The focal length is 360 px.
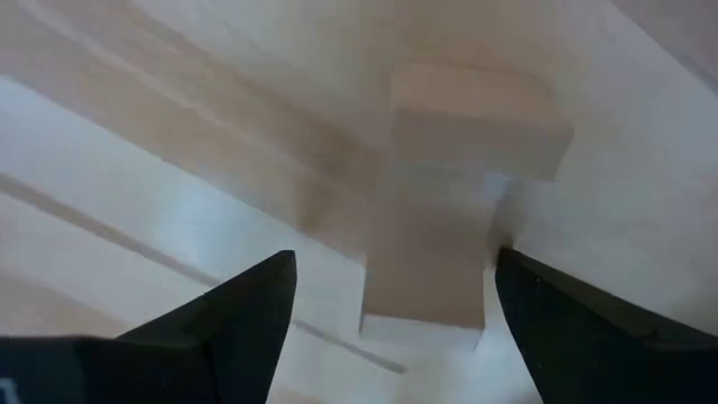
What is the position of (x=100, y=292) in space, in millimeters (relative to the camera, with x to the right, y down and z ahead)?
(-109, 37, 151)

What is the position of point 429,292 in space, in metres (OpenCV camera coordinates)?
(0.019, 0.025, 0.103)

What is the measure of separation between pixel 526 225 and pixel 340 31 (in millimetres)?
75

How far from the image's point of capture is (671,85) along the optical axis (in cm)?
8.1

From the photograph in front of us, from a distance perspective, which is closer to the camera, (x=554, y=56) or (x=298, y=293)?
(x=554, y=56)

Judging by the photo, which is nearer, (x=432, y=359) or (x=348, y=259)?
(x=348, y=259)

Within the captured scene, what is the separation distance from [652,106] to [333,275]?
4.02 inches

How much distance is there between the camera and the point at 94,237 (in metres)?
0.13

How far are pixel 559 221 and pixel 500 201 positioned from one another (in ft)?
0.06

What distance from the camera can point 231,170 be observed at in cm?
10.7

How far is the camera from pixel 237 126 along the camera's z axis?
3.86 inches

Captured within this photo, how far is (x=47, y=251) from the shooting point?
13.8 centimetres

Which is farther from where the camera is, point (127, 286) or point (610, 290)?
point (127, 286)

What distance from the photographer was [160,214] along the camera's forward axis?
0.12 meters

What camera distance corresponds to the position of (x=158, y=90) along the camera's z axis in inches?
3.70

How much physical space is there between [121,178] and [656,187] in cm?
15.5

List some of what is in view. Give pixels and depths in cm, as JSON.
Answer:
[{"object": "pale wood block", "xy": [449, 213], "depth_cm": 10.6}]

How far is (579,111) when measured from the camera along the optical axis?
0.09 m
